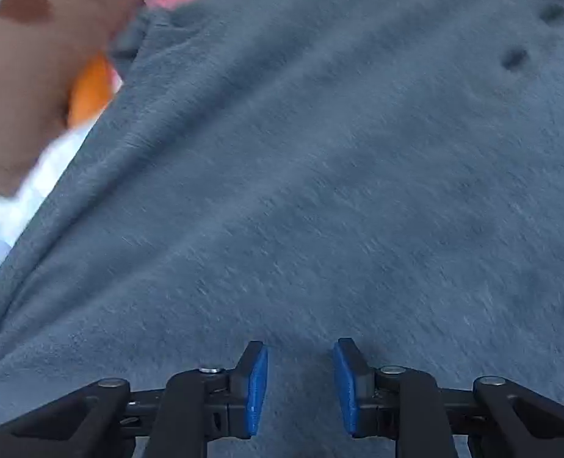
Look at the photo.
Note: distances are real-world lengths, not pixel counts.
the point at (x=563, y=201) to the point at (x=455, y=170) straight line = 4.3 centimeters
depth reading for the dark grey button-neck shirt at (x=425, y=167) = 16.8 centimeters
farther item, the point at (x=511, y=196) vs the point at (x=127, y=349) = The point at (x=127, y=349)
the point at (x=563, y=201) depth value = 13.4 centimeters
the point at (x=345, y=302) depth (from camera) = 16.0 centimeters
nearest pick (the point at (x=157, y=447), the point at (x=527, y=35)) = The point at (x=157, y=447)
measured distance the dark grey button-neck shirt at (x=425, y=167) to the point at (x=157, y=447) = 14.0 centimeters
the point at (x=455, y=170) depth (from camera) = 16.2 centimeters
